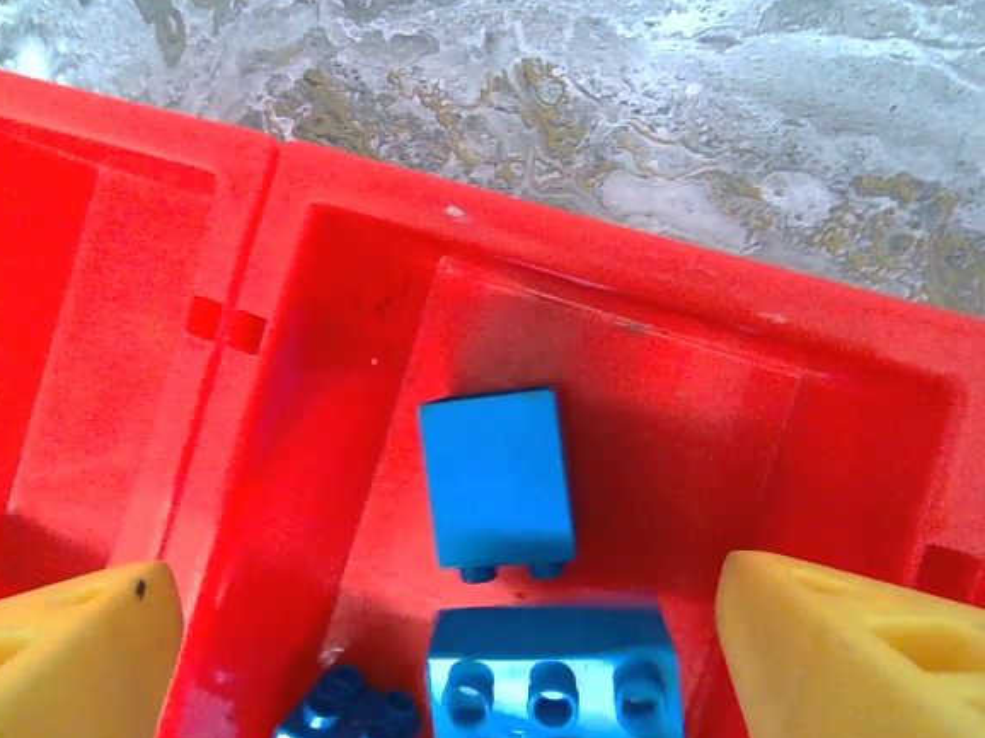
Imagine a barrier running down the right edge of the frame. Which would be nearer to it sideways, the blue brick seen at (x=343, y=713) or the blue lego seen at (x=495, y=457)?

the blue lego

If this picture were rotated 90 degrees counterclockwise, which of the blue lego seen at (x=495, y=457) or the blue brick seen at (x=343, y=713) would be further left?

the blue lego

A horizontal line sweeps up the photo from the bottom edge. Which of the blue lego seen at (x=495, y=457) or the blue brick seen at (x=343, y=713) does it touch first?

the blue brick

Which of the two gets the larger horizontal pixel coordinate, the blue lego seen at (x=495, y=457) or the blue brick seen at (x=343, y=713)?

the blue lego

